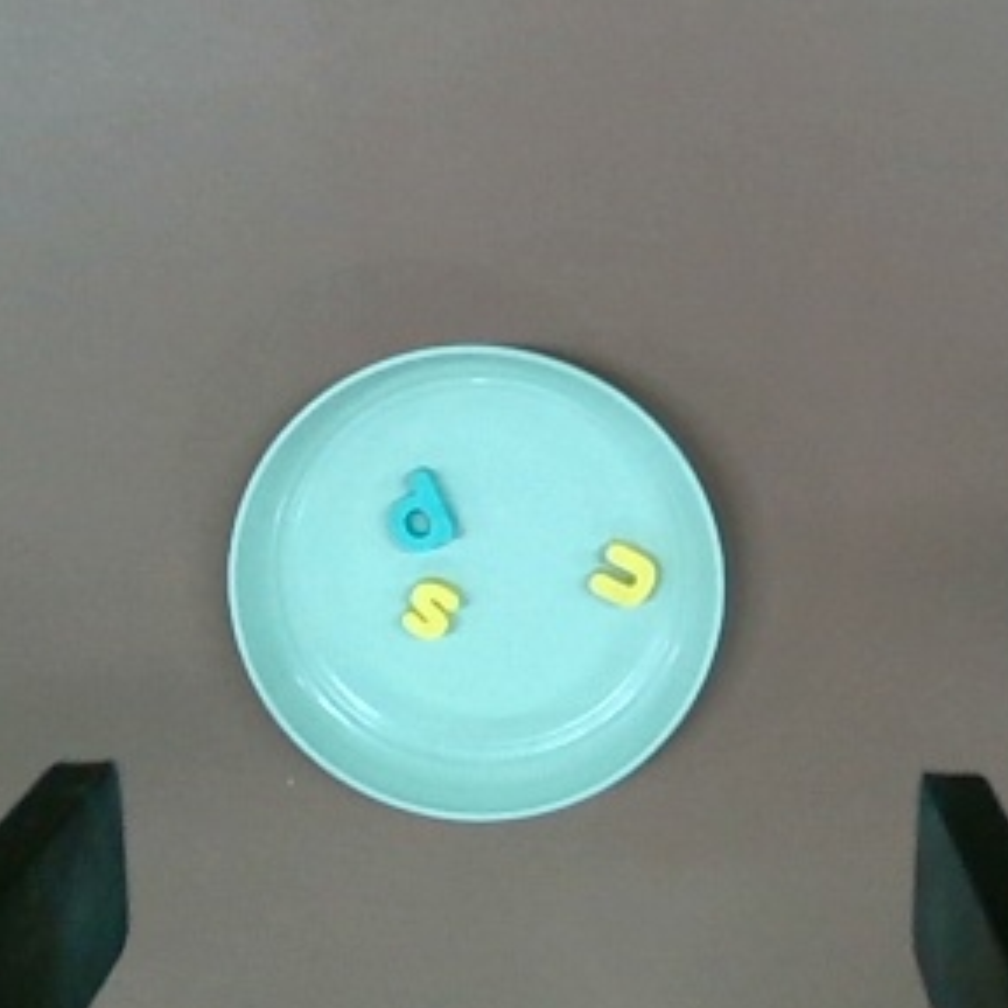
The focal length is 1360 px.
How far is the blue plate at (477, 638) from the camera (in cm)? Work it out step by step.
Physical size ≈ 19.9 cm
Opposite edges: (303, 410), (647, 754)
Apparent size = √((647 - 303)² + (754 - 410)²) = 486 px
Distance from the camera = focal length · physical size / apparent size = 1360 · 19.9 / 486 = 55.7 cm
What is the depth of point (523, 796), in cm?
56.2
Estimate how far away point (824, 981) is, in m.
0.591
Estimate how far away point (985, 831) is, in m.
0.131
